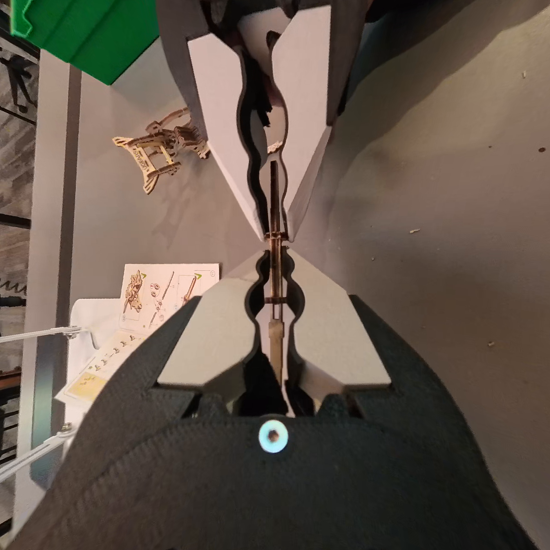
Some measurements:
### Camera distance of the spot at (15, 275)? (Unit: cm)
232.6

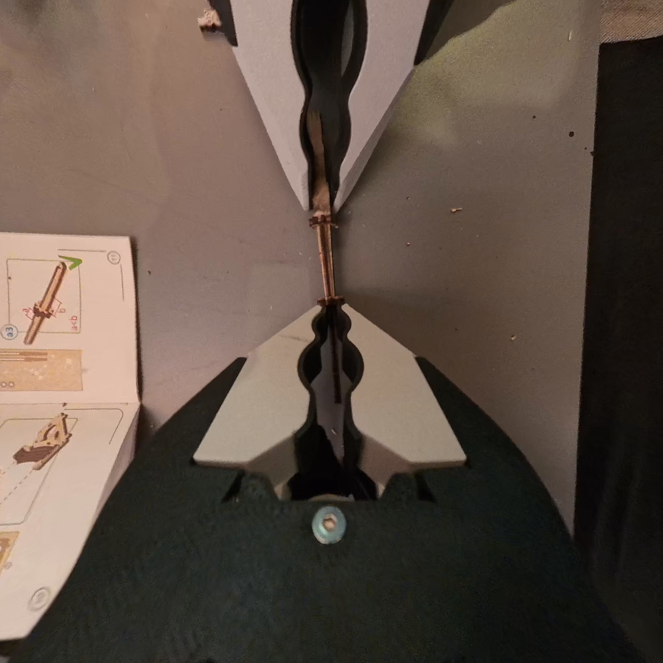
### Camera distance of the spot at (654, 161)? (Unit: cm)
15.7

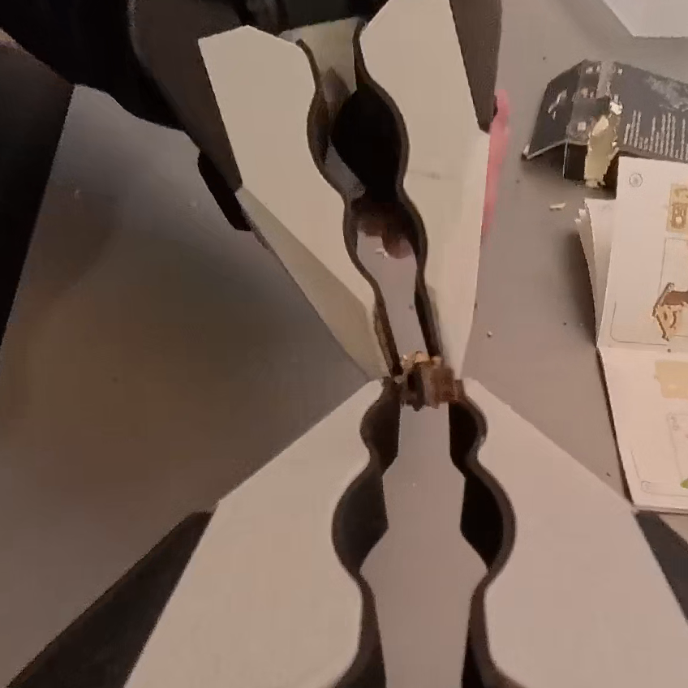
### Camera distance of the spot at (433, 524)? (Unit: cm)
24.2

